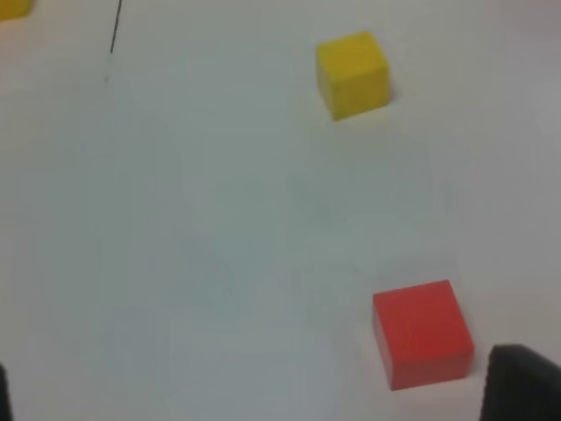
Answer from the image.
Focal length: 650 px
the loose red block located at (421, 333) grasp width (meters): 0.041
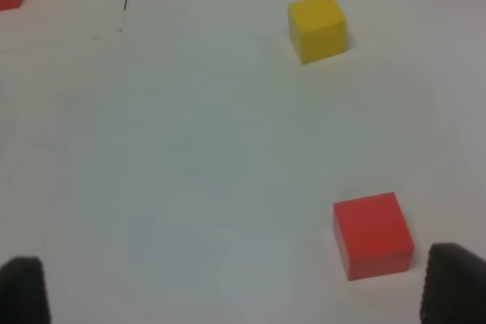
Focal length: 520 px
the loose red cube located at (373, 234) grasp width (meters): 0.042
